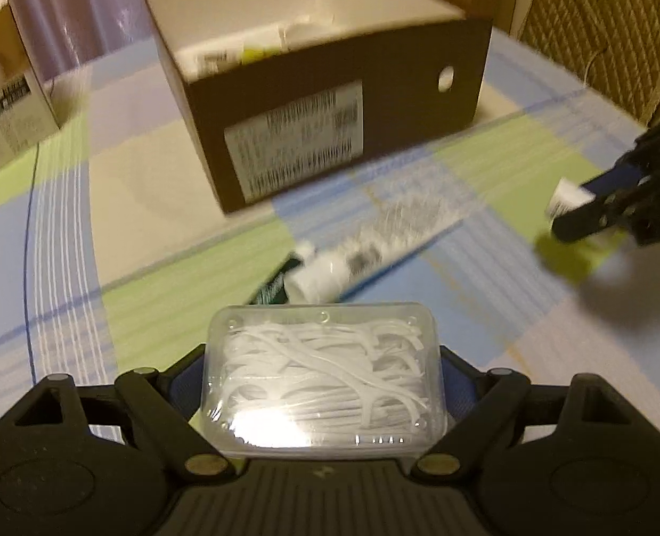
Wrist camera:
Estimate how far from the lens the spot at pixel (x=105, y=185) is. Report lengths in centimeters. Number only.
31.0
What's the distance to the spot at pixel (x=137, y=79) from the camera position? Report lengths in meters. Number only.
0.417
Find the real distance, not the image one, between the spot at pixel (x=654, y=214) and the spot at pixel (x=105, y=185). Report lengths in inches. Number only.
15.4
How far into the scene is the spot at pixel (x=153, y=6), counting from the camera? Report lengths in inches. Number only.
14.9
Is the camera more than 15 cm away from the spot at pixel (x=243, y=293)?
Yes
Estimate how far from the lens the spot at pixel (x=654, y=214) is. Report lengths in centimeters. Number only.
12.7
